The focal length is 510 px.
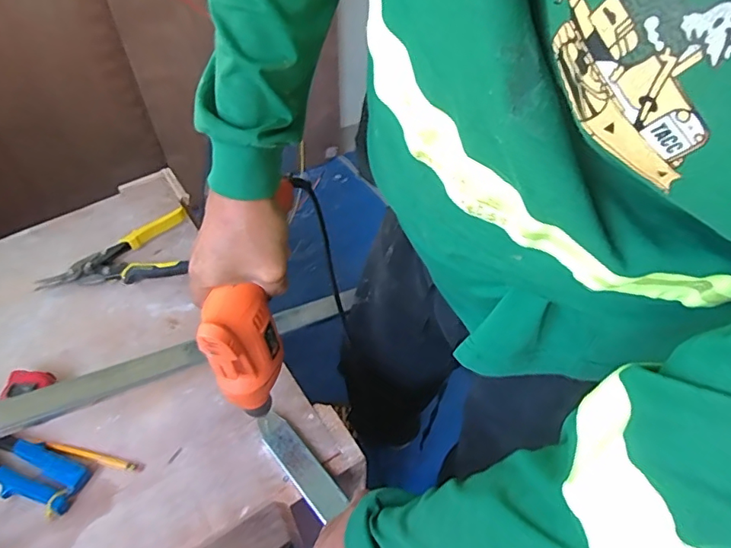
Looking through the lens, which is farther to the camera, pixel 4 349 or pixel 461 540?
pixel 4 349

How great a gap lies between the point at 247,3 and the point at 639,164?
0.28 m

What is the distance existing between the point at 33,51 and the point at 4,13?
0.09 m

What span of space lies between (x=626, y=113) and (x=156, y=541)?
59.8 cm

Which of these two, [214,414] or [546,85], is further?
[214,414]

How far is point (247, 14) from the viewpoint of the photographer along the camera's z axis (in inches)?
13.60

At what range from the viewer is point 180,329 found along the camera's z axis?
72.9cm

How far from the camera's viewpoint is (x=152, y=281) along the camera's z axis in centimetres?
78.2

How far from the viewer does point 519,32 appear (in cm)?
19.2

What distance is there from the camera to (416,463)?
45.11 inches

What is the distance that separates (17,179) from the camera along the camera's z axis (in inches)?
52.14

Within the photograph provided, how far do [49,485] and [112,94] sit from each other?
1.14 meters

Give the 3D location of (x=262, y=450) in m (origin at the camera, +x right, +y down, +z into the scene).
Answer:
(-0.127, 0.216, 0.614)

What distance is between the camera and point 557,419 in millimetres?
447

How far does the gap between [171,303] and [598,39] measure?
0.70 meters

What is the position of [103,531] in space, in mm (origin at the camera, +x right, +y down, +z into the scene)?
(-290, 285, 550)

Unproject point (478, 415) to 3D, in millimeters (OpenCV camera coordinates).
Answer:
(127, 159, 575)

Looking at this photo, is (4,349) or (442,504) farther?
(4,349)

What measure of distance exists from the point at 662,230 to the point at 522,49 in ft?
0.37

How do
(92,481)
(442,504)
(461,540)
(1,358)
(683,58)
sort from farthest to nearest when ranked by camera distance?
(1,358) > (92,481) > (442,504) > (461,540) > (683,58)

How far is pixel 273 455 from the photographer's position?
602 millimetres

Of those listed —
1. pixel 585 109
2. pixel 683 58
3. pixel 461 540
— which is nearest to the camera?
pixel 683 58

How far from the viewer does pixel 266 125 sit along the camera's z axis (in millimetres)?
374
